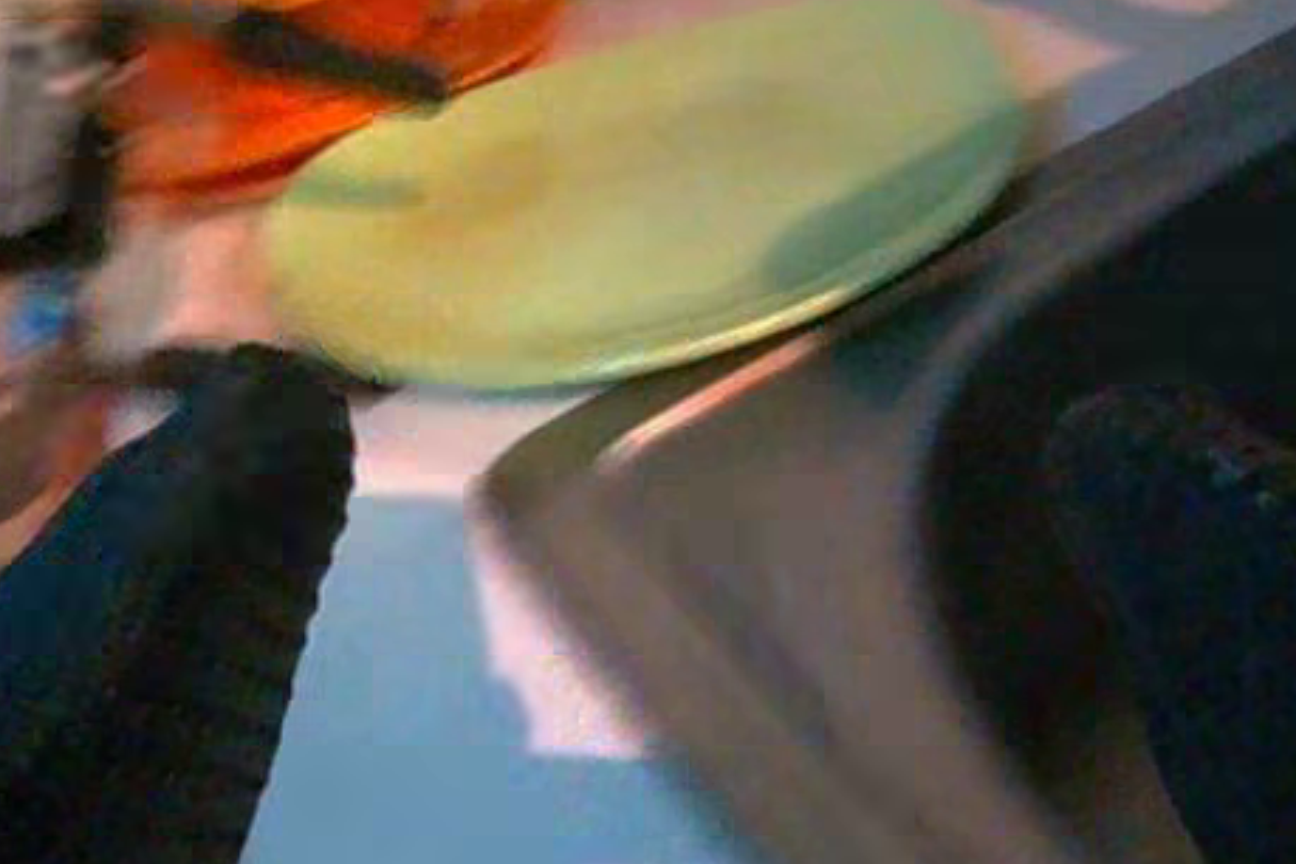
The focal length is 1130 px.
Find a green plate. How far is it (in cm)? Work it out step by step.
Location: (664, 199)
Opposite edges: (284, 306), (1019, 102)
Size in pixels = √((1019 - 284)² + (306 - 102)²) = 763 px
Actual size ≈ 21.2 cm
Distance = focal length · actual size / size in pixels = 1130 · 21.2 / 763 = 31.4 cm
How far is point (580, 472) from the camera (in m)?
0.241
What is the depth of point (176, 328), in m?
0.350
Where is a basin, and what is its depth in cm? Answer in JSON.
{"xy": [797, 537], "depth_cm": 21.1}
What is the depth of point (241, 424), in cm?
8.4
